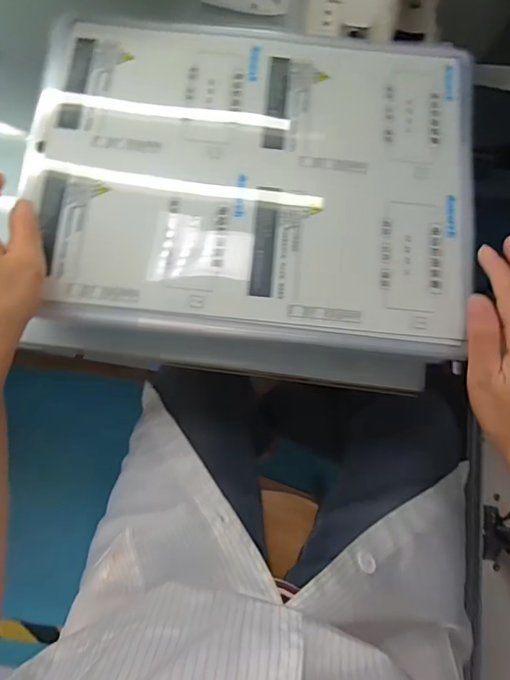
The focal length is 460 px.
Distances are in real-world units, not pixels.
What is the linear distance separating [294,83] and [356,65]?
0.204ft

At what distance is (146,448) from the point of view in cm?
53.3

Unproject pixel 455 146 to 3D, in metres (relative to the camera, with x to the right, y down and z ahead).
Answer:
(0.179, -0.174, 0.404)

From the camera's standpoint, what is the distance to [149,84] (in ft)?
1.32

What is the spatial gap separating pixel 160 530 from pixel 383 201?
380 mm

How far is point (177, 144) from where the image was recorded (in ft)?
1.29

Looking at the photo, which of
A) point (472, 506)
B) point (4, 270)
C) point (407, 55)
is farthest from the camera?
point (472, 506)

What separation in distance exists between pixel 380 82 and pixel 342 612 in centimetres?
46.1

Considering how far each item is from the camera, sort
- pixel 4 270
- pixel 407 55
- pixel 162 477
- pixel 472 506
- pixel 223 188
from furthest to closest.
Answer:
1. pixel 472 506
2. pixel 162 477
3. pixel 407 55
4. pixel 223 188
5. pixel 4 270

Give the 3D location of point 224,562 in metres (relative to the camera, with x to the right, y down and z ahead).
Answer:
(-0.027, 0.189, 0.400)

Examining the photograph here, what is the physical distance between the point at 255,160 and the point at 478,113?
0.79 metres

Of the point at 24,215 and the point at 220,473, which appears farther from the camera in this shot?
the point at 220,473

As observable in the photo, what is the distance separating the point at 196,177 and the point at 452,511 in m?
0.46

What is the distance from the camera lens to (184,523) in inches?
18.02

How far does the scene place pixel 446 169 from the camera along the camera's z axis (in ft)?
1.30

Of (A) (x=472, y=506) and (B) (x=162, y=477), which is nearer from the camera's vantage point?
(B) (x=162, y=477)

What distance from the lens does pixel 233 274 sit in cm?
37.2

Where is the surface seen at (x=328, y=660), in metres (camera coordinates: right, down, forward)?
(0.042, 0.186, 0.276)

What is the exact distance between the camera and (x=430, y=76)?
419mm

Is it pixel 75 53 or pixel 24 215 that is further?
pixel 75 53

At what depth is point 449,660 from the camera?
465mm

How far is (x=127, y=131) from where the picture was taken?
15.54 inches

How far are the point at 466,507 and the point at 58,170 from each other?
0.58m
